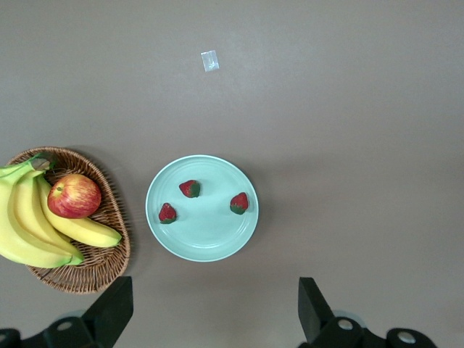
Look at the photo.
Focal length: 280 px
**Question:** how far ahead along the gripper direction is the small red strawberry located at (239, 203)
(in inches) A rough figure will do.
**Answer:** 13 inches

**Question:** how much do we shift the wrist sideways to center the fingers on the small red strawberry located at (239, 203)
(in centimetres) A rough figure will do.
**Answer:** Right by 2 centimetres

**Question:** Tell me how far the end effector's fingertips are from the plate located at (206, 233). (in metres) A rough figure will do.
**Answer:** 0.37 metres

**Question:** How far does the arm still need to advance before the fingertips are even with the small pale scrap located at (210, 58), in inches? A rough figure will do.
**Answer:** 12 inches

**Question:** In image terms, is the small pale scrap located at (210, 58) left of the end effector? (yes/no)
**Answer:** Yes

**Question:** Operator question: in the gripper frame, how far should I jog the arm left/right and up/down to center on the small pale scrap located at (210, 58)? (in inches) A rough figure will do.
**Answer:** Left by 1 inch, then up by 9 inches

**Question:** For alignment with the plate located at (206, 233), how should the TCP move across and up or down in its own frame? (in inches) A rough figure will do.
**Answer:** Left by 2 inches and down by 3 inches

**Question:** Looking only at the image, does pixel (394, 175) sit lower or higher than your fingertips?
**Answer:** Higher

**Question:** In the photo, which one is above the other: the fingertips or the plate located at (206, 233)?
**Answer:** The plate located at (206, 233)

